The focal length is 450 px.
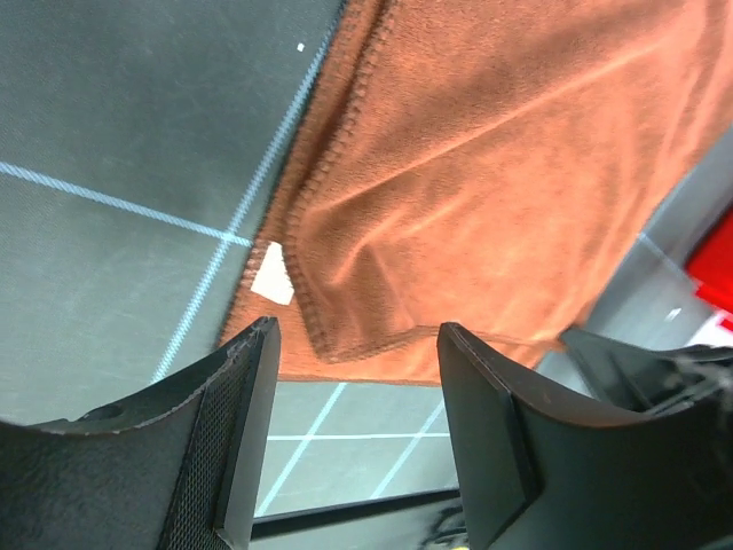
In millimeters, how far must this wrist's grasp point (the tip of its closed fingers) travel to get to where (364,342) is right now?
58

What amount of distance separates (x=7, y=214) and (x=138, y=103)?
2.02 inches

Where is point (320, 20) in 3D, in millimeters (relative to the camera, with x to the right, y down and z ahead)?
(-16, -87, 151)

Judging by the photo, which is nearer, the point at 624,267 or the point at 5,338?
the point at 5,338

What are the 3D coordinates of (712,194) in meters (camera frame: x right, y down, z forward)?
(0.302, -0.073, 0.388)

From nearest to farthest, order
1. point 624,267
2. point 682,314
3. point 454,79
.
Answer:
point 454,79, point 624,267, point 682,314

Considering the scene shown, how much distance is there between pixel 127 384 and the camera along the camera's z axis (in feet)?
0.611

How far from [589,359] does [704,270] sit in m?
0.188

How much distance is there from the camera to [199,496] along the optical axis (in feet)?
0.262

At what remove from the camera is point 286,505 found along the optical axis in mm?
300

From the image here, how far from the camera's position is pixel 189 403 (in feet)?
0.266

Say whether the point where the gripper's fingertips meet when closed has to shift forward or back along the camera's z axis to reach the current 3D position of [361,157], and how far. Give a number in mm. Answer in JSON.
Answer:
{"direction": "forward", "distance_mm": 24}

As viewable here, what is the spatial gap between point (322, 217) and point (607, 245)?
235 millimetres

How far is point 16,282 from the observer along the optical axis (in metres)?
0.145

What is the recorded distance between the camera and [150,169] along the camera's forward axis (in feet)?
0.486

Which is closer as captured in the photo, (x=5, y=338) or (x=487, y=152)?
(x=5, y=338)

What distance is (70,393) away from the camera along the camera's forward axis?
175 mm

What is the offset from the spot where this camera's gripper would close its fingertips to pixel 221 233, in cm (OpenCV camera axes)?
(-5.3, -3.5, 2.4)

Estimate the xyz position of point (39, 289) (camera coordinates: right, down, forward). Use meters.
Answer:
(-0.110, 0.004, 0.149)

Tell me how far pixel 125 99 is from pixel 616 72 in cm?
23.1

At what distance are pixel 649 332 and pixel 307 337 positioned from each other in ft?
1.440

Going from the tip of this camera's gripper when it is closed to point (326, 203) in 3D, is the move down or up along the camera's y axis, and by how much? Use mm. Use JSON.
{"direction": "up", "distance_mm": 48}

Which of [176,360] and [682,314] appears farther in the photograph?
[682,314]

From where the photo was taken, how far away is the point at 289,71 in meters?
0.155

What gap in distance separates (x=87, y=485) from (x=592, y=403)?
0.078 meters

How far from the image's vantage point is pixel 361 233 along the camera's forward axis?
7.63 inches

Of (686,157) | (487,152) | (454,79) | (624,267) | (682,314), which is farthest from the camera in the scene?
(682,314)
